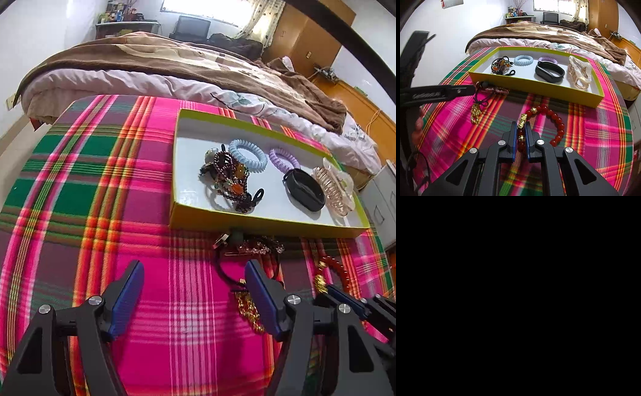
**The spot at column 541, row 23 is how far from the camera? (Unit: inches) Tell me briefly.**
Roughly 68.7 in from the viewpoint.

**For this photo, is the bed at column 535, row 34 or the spot at column 462, row 122 closer to the camera? Tell me briefly.**
The spot at column 462, row 122 is closer to the camera.

**Quick one: depth of the spot at column 473, row 79? (Unit: inches) Tell me briefly.**
Maybe 7.5 in.

**Please report the distance between the lens and the yellow-green tray at column 535, row 84. (Unit: inches) Tell me briefly.**
It's about 5.6 in away.

**Find the distance between the spot at column 565, row 133 and the camera. (Unit: inches) Tell me briefly.**
It's roughly 4.5 in from the lens.

